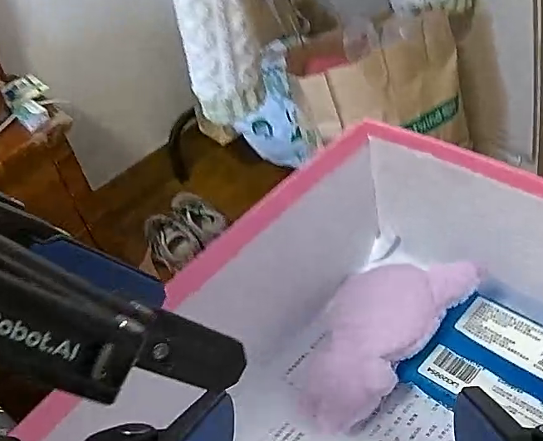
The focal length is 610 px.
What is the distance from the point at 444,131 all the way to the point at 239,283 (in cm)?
91.1

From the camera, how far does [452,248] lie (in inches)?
14.39

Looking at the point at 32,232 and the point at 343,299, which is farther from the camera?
the point at 343,299

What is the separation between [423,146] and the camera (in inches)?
13.14

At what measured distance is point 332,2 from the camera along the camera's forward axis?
4.666 feet

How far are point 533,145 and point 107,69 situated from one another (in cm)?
100.4

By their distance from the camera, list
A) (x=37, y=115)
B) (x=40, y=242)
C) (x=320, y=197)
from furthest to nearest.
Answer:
(x=37, y=115) → (x=320, y=197) → (x=40, y=242)

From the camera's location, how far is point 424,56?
3.546 ft

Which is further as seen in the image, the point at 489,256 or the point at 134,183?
the point at 134,183

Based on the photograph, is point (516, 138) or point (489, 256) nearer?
point (489, 256)

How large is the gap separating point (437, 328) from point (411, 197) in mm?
81

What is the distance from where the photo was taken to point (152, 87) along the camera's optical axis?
1.542 meters

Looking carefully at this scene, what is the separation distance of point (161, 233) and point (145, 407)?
1.130 m

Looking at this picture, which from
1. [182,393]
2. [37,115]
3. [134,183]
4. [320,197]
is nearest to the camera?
[182,393]

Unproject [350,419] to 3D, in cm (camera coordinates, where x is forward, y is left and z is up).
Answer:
(30.3, -3.9, -10.2)

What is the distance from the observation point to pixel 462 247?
14.10 inches

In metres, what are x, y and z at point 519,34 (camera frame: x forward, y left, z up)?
(1.125, -0.482, 0.378)

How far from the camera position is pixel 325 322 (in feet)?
1.276

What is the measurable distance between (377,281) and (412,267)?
0.071ft

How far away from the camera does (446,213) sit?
0.351 meters

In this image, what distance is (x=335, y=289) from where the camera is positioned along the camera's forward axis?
0.397 metres

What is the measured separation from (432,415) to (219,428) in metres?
0.236

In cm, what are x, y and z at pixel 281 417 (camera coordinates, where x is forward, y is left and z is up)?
(34.5, -0.5, -11.3)
